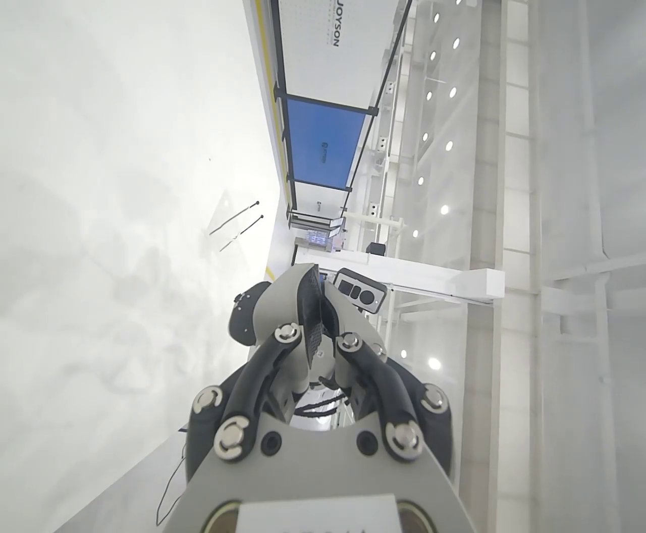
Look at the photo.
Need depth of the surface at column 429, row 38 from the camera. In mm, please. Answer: It's roughly 5204 mm from the lens.
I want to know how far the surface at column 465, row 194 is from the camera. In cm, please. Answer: It's roughly 433.5 cm from the lens.
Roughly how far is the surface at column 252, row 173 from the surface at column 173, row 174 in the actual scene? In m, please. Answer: Somewhere around 0.246 m.
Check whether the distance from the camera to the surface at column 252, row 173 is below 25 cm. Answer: No.
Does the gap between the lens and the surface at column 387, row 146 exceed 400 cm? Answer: Yes.
